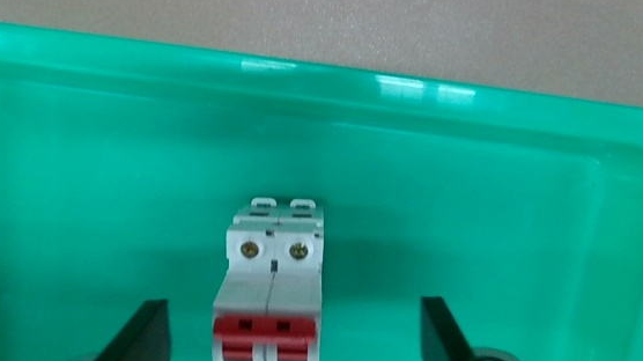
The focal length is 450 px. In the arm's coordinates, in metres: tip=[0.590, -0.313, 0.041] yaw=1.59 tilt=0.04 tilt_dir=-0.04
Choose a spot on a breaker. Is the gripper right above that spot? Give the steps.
Breaker: pixel (270, 311)
Spot straight below the gripper: (294, 308)
Gap right in the picture ≈ -0.006 m
Gap up in the picture ≈ 0.011 m
Picture right, in the arm's axes = (cos(yaw), sin(yaw)) = (cos(1.59), sin(1.59)) = (-0.019, 1.000)
Picture up, in the arm's axes = (-sin(yaw), cos(yaw)) = (-1.000, -0.019)
Move = gap right × picture right + gap up × picture up = -0.006 × (-0.019, 1.000) + 0.011 × (-1.000, -0.019) = (-0.011, -0.006) m
Goal = tip + move = (0.590, -0.313) + (-0.011, -0.006) = (0.579, -0.319) m
Length of the move = √((-0.011)² + (-0.006)²) = 0.013 m
Lined up (within 0.02 m)? 0.013 < 0.02, so yes
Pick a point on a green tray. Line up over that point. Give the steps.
Green tray: pixel (472, 201)
Spot straight below the gripper: (294, 308)
Gap right in the picture ≈ 0.080 m
Gap up in the picture ≈ 0.026 m
Picture right, in the arm's axes = (cos(yaw), sin(yaw)) = (cos(1.59), sin(1.59)) = (-0.019, 1.000)
Picture up, in the arm's axes = (-sin(yaw), cos(yaw)) = (-1.000, -0.019)
Move = gap right × picture right + gap up × picture up = 0.080 × (-0.019, 1.000) + 0.026 × (-1.000, -0.019) = (-0.028, 0.080) m
Goal = tip + move = (0.590, -0.313) + (-0.028, 0.080) = (0.562, -0.233) m
Length of the move = √((-0.028)² + 0.080²) = 0.085 m
Already lined up (within 0.02 m)? 0.085 ≥ 0.02, so no
